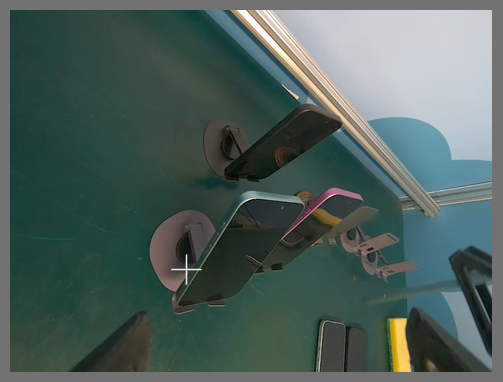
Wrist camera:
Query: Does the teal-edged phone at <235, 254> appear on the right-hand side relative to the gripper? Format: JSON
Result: {"estimate": false}
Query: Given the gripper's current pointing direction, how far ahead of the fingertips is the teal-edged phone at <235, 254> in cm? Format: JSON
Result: {"estimate_cm": 10.9}
